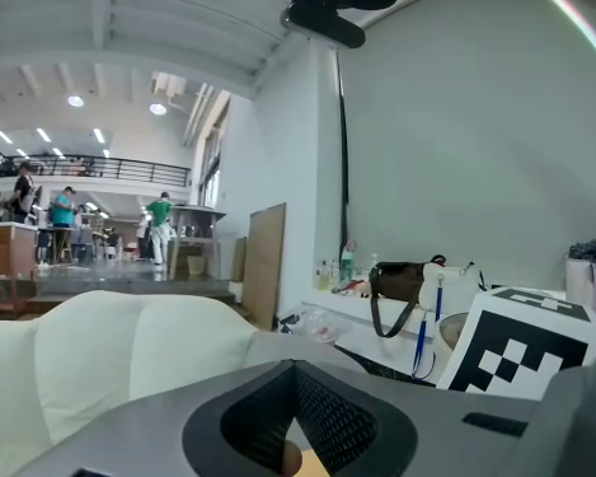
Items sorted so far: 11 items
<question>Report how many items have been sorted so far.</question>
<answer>11 items</answer>
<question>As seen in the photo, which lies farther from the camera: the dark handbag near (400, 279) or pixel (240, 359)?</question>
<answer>The dark handbag near (400, 279).</answer>
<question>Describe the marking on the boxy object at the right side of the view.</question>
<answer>It has a black-and-white pattern of squares, like a fiducial marker.</answer>
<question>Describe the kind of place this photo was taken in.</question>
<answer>a large, high-ceilinged indoor hall</answer>
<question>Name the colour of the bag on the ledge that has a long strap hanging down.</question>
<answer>dark brown</answer>
